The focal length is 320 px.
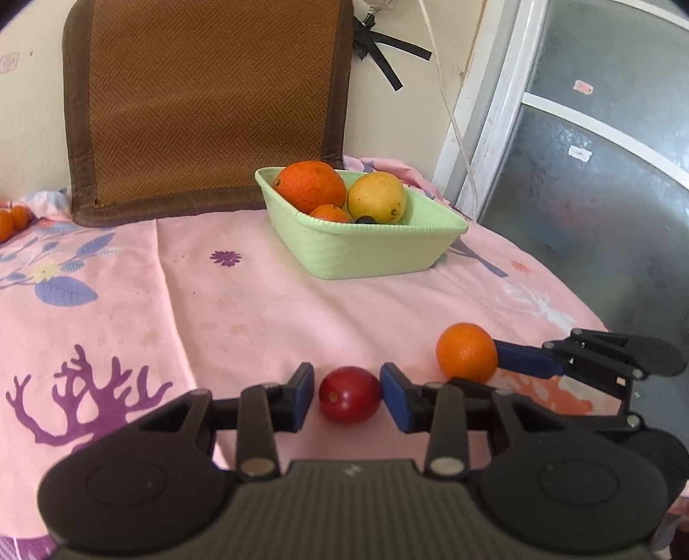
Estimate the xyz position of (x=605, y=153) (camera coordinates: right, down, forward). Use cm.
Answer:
(38.5, -21.6, 33.6)

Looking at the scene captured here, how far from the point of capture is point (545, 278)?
0.36 m

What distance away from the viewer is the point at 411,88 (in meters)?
0.46

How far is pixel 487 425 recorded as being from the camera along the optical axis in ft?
0.28

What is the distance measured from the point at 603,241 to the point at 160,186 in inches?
24.71

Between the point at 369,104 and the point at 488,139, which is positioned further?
the point at 488,139

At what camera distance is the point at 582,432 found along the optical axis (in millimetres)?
62

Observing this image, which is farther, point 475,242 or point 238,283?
point 475,242

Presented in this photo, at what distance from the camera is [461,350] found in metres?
0.17

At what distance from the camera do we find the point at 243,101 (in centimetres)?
33.0

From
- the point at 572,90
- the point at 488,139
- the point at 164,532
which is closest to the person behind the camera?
the point at 164,532

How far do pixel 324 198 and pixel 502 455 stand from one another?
27.5 centimetres

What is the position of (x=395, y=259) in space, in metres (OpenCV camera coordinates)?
(0.036, -0.029, 0.259)

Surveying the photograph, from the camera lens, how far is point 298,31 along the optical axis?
0.992ft

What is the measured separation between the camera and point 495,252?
0.39m

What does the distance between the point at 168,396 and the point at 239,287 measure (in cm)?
10.3

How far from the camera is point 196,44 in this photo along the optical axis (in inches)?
10.00

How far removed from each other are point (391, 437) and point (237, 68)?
0.41m

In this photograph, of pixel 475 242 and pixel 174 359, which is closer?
pixel 174 359

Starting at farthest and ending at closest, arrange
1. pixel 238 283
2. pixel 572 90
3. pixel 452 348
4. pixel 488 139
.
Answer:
pixel 488 139
pixel 572 90
pixel 238 283
pixel 452 348

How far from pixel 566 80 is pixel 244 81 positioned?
0.49m

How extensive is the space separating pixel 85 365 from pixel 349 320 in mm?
169

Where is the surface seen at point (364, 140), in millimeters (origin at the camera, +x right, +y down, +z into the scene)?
(22, -256, 488)
